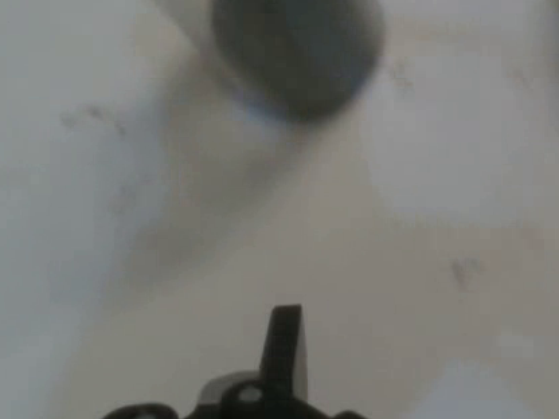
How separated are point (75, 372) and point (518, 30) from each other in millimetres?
201

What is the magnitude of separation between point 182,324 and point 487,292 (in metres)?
0.108

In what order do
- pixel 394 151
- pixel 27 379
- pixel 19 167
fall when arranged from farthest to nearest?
pixel 19 167 → pixel 27 379 → pixel 394 151

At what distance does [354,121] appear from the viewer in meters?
0.294

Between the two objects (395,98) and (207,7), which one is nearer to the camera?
(207,7)

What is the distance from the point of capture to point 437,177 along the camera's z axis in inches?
10.99

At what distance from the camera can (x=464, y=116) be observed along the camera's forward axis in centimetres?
28.2

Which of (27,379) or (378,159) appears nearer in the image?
(378,159)

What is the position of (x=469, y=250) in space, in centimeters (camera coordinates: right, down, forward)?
(6.4, 1.4, 27.0)

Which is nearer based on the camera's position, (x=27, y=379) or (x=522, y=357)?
(x=522, y=357)

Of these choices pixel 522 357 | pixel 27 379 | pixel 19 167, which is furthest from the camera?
pixel 19 167

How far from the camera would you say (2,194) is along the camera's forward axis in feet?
1.094

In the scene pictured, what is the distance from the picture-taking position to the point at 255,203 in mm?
298

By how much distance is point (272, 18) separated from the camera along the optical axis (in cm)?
23.5

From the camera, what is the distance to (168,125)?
1.040 feet

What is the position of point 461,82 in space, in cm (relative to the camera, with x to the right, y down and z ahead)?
(6.5, -4.5, 28.5)

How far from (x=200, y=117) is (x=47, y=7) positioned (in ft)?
0.297

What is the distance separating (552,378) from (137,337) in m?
0.144

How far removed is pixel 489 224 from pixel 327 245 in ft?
0.186

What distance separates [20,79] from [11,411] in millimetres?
132

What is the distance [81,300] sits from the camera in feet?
1.019

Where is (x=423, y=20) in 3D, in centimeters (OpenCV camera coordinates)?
(5.3, -7.0, 29.5)

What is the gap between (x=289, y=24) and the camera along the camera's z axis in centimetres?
24.0
